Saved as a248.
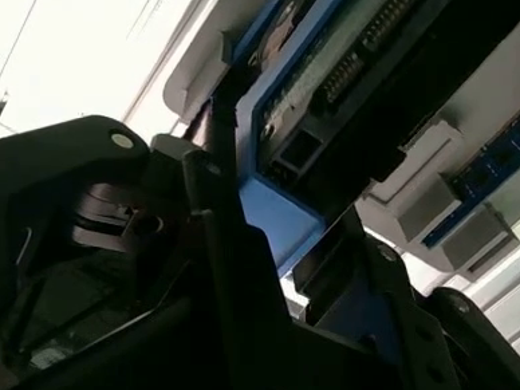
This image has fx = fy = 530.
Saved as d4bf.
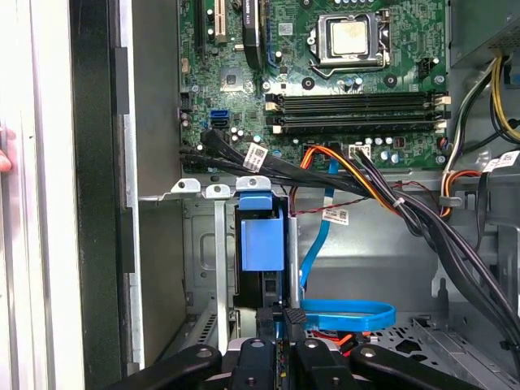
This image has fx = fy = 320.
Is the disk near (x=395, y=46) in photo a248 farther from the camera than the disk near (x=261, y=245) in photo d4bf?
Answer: No
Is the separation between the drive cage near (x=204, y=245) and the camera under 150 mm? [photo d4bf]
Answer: No
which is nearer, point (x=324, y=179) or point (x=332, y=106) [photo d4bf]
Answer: point (x=324, y=179)
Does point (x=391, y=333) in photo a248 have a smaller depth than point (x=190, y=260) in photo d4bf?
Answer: Yes
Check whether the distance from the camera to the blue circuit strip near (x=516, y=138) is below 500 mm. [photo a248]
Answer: Yes
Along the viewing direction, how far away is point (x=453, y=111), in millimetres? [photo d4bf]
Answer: 298
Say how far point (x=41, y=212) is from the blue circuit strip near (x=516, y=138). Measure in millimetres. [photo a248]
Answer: 242
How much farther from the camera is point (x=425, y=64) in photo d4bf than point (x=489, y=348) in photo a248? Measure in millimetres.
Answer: 174
